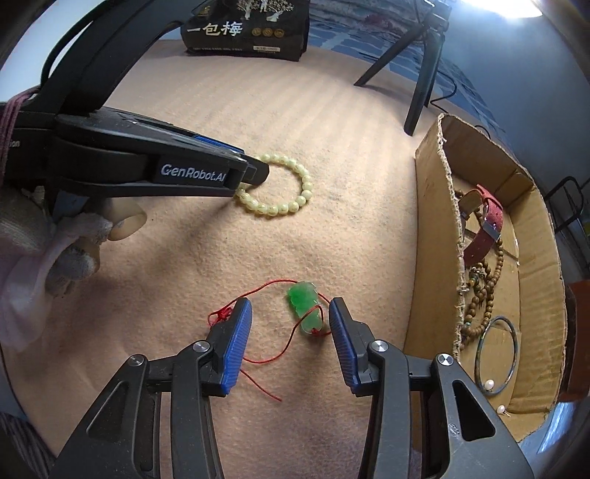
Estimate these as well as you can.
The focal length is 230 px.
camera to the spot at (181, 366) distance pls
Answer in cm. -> 6.4 centimetres or so.
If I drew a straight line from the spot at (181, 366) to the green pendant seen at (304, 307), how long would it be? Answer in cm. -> Best guess: 8.1 centimetres.
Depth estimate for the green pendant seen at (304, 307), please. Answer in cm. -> About 13.1 centimetres from the camera.
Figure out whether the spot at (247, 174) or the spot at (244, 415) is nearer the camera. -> The spot at (244, 415) sits closer.
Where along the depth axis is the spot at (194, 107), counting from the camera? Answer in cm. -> 21.0 centimetres from the camera.
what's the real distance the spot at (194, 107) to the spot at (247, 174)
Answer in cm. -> 16.0 centimetres
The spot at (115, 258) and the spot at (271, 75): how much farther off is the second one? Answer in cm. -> Just about 12.3 centimetres.
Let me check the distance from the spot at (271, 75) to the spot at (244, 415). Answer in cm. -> Somewhere around 37.1 centimetres.
